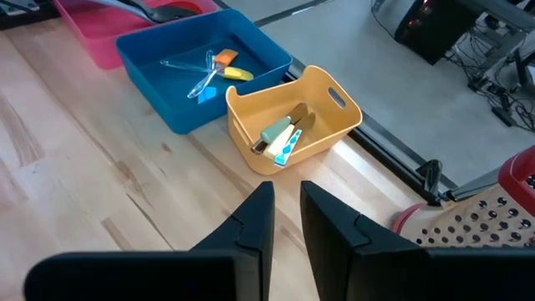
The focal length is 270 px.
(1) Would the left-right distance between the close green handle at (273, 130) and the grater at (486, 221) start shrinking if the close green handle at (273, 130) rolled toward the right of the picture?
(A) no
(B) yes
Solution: B
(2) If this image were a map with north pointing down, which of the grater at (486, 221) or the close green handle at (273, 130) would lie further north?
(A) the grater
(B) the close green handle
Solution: A
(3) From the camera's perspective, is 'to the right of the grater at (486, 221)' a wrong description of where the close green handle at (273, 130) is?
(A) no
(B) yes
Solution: B
